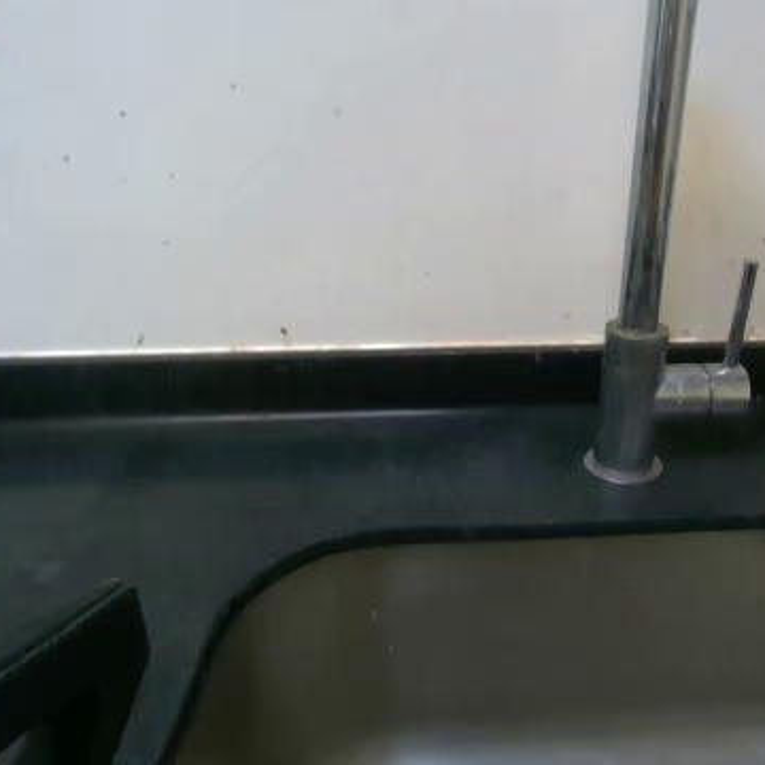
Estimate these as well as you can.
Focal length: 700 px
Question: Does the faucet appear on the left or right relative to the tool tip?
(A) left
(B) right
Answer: (B) right

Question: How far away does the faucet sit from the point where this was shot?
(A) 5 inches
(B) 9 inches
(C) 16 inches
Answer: (C) 16 inches

